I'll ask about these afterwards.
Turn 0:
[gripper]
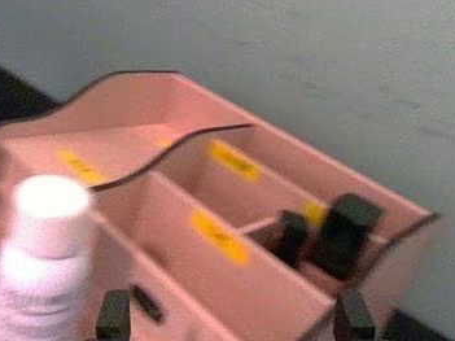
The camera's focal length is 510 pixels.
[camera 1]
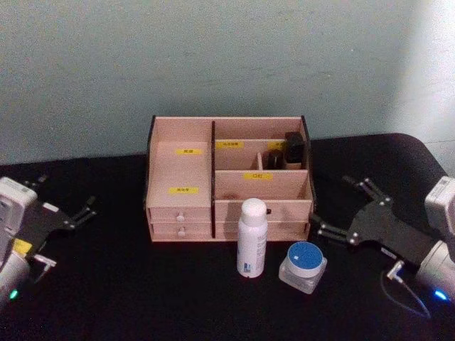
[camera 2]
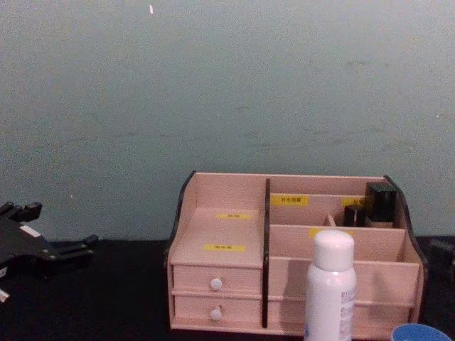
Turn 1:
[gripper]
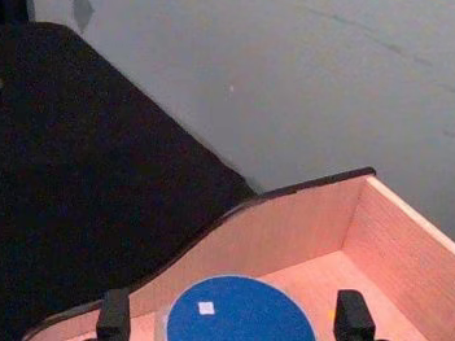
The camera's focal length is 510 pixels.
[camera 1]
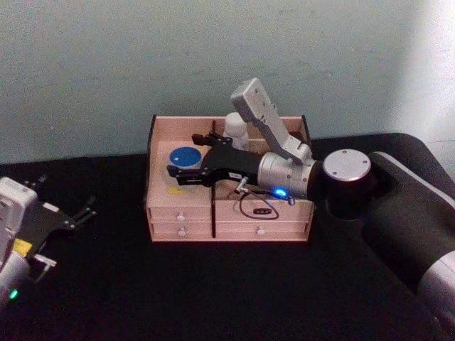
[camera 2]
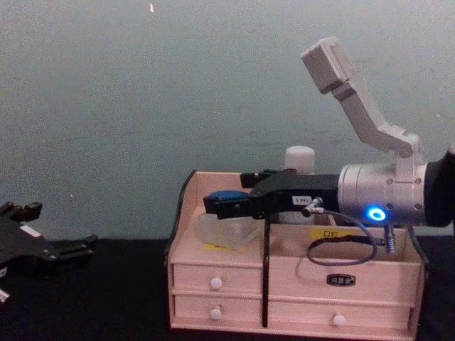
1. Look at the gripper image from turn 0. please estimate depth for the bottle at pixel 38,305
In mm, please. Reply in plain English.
From where the picture was taken, the bottle at pixel 38,305 is about 233 mm away.
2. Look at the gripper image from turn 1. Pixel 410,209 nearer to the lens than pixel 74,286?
yep
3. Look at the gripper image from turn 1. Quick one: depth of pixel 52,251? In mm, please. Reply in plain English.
In camera coordinates, pixel 52,251 has a depth of 388 mm.
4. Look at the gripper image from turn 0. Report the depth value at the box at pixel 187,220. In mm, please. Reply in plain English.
Looking through the camera, the box at pixel 187,220 is about 349 mm away.
